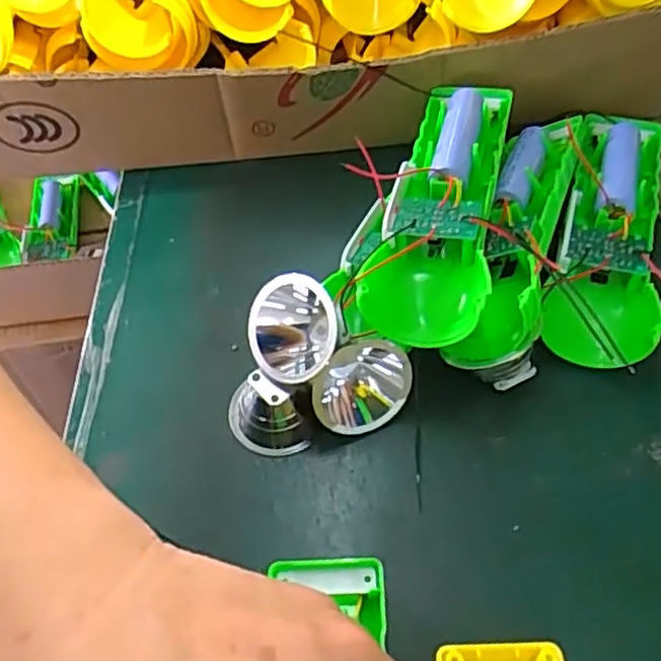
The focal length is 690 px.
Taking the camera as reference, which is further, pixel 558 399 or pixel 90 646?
pixel 558 399

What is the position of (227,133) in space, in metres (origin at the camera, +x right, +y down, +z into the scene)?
(-0.058, -0.111, 0.387)

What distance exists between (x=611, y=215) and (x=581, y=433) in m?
0.111

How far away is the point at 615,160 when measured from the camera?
1.153ft

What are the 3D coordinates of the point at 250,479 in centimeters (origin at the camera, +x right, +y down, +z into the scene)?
(-3.4, 6.4, 29.5)

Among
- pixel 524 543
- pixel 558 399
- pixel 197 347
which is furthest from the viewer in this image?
pixel 197 347

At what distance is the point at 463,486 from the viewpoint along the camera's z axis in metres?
0.284

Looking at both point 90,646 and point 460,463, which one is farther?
point 460,463

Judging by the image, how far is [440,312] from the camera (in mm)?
288

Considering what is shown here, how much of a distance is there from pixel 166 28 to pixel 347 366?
20.9cm

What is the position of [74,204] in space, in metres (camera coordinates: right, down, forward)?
(-0.247, -0.122, 0.664)

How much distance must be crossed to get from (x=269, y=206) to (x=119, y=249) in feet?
0.282

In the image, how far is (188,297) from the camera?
1.162ft

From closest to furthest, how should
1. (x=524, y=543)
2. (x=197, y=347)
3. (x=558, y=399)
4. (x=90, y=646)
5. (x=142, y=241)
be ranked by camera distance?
(x=90, y=646), (x=524, y=543), (x=558, y=399), (x=197, y=347), (x=142, y=241)

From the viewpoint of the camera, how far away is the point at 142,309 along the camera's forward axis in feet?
1.145

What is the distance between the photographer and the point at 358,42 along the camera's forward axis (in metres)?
0.394

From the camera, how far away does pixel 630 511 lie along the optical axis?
27.4 centimetres

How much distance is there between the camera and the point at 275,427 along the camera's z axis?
29.2 cm

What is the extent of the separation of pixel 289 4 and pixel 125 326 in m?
0.196

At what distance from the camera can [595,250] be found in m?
0.321

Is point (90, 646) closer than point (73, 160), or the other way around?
point (90, 646)

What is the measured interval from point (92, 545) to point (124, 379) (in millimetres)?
174

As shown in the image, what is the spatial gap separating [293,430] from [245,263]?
10.8cm
